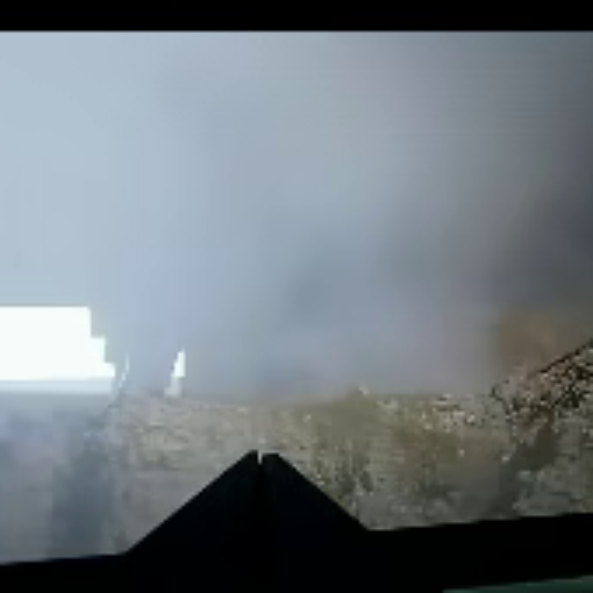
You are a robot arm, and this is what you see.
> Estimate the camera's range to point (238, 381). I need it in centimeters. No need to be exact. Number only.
43
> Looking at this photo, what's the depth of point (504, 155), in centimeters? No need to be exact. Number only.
44
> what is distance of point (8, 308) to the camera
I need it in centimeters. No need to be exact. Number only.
41
